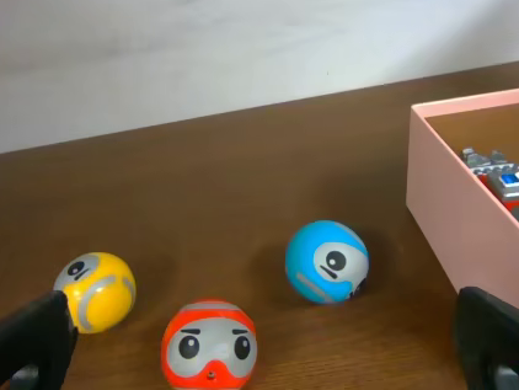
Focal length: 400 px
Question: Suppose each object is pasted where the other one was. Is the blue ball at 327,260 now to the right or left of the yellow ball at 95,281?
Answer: Left

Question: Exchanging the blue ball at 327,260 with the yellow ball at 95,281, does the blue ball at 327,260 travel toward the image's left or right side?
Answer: Left

